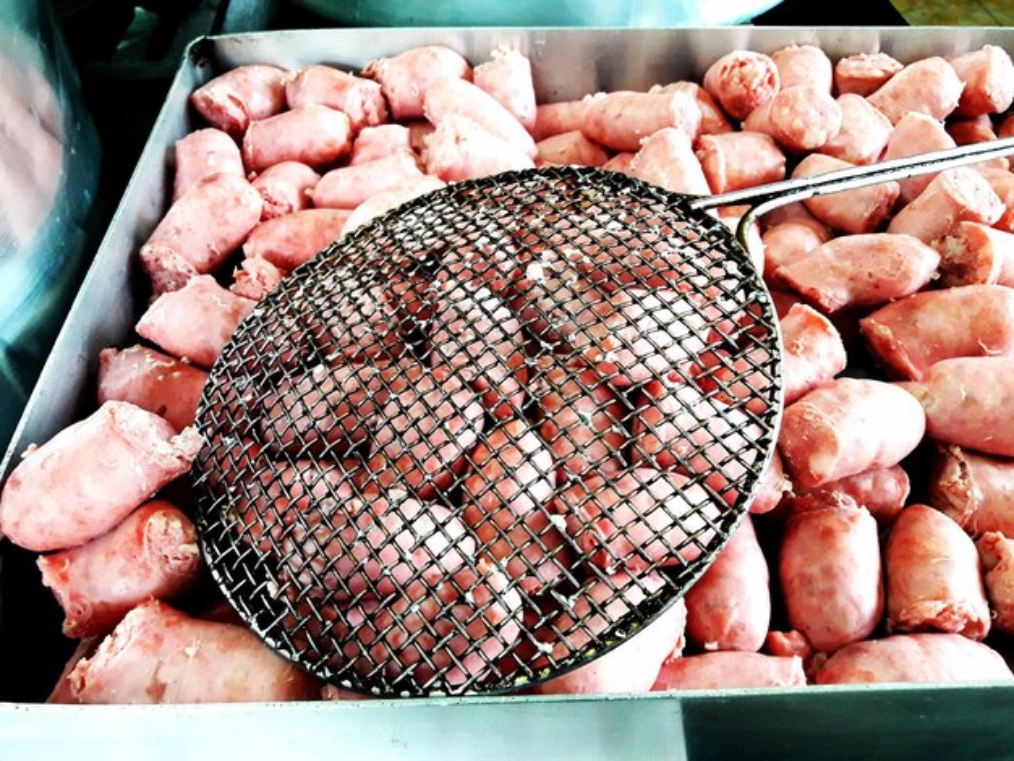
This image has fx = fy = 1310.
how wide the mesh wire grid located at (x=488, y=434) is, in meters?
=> approx. 0.226 m
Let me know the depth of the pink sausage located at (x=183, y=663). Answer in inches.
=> approx. 18.4 in
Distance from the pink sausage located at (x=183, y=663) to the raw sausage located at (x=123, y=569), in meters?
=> approx. 0.047 m
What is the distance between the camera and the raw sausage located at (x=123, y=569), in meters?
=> approx. 0.490 m
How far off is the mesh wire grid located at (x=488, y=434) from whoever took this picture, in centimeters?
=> approx. 48.3 cm
